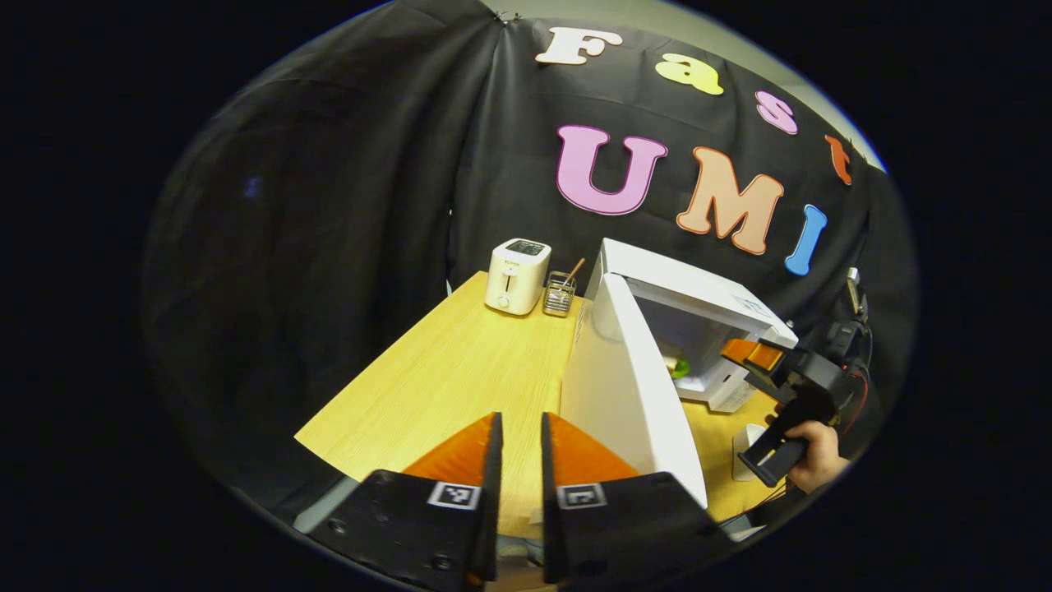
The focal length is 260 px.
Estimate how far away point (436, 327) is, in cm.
53.9
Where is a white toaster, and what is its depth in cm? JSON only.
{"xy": [520, 257], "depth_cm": 59.5}
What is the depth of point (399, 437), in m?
0.29
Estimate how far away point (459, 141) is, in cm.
67.0
